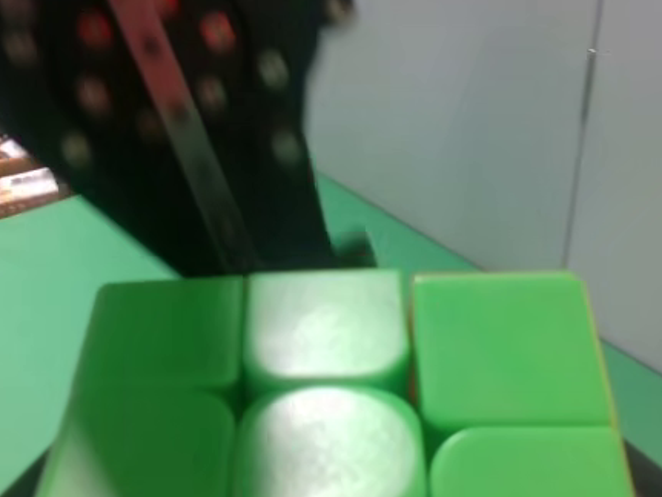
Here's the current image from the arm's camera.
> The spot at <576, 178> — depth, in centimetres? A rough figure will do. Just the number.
55
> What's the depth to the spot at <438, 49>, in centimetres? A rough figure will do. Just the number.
60
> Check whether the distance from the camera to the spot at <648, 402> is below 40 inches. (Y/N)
Y
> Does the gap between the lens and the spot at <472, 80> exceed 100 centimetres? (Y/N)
N
